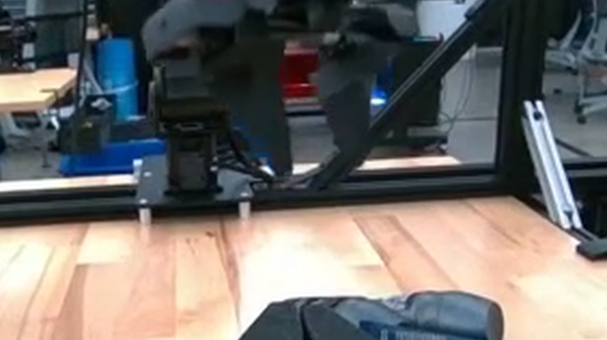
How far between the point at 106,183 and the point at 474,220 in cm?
42.0

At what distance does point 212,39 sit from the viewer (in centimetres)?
41.9

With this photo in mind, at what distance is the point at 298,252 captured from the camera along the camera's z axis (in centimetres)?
65.3

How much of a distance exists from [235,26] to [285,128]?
64 mm

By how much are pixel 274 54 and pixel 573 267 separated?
363 millimetres

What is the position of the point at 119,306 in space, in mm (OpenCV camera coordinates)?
(-148, 110, 542)

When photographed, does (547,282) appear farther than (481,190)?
No

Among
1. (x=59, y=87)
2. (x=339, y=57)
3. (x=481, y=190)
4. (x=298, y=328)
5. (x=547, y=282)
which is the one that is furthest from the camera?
(x=59, y=87)

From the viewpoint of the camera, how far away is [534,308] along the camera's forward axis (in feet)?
1.78

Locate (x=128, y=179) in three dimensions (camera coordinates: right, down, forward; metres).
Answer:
(-0.222, 0.012, 0.863)

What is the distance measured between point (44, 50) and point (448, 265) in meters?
2.52

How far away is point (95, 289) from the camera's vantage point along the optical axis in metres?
0.57

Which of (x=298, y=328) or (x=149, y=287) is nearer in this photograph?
(x=298, y=328)

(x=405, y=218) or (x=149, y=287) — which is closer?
(x=149, y=287)

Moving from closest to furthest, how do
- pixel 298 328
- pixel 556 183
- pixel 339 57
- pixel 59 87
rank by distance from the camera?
pixel 298 328
pixel 339 57
pixel 556 183
pixel 59 87

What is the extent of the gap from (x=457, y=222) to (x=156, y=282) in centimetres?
32.0

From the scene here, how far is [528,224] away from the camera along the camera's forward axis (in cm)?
72.2

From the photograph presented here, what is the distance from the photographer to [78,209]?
74.4 centimetres

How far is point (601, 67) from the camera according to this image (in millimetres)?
4035

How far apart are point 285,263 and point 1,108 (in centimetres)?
150.0

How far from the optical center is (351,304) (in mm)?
450

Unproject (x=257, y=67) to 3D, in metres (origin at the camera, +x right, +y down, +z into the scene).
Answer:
(-0.027, -0.058, 0.401)

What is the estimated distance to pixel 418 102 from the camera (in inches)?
30.88
